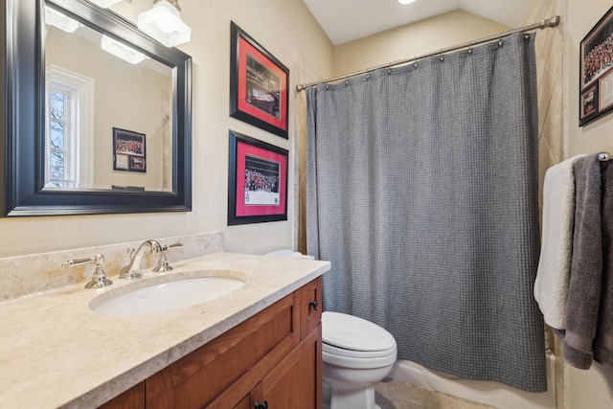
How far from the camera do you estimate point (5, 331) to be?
499 mm

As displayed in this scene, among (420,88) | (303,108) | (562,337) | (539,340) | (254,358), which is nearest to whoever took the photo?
(254,358)

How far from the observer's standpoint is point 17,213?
26.6 inches

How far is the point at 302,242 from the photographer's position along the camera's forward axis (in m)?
2.07

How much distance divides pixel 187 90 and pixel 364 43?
1.93 m

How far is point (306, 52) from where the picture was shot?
6.81 ft

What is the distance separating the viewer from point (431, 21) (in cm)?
215

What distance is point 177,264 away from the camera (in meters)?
1.02

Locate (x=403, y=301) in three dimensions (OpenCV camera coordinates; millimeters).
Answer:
(596, 594, 1645)

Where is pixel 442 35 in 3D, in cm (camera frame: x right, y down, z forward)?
(107, -134, 212)

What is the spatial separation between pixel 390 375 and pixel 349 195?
1.17m

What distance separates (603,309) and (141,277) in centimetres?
140

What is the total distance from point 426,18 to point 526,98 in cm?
128

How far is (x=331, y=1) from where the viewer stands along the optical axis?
78.5 inches

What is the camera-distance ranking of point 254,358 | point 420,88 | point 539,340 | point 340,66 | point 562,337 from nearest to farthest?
point 254,358
point 562,337
point 539,340
point 420,88
point 340,66

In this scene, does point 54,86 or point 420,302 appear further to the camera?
point 420,302

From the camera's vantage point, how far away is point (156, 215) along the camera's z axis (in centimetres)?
102

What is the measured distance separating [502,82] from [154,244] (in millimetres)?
1786

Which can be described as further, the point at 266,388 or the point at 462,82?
the point at 462,82

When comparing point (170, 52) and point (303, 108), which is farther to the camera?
point (303, 108)

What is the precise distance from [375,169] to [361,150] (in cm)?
16

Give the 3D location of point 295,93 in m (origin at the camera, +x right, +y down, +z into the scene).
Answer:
(-0.08, -0.80, 1.94)

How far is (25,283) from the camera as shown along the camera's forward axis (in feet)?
2.23
